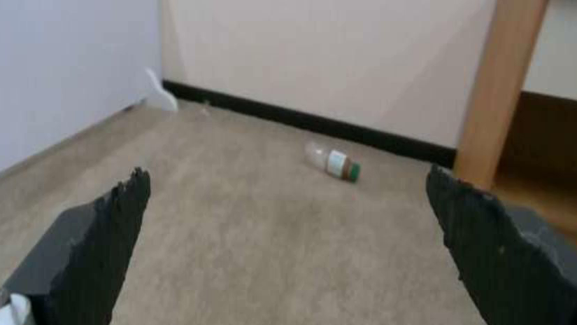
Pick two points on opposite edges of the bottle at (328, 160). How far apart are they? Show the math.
Actual span ≈ 18.0 cm
Edge pixels: (305, 150), (358, 173)
Span in pixels = √((358 − 305)² + (173 − 150)²) = 58 px
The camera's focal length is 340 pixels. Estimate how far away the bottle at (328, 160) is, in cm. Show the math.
Depth = focal length × actual span ÷ span in pixels = 340 × 18.0 ÷ 58 = 105.5 cm
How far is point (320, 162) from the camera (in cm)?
103.7
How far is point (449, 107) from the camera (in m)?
1.068
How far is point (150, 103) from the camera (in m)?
1.301
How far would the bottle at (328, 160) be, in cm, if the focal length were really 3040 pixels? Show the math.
Depth = focal length × actual span ÷ span in pixels = 3040 × 18.0 ÷ 58 = 943.4 cm
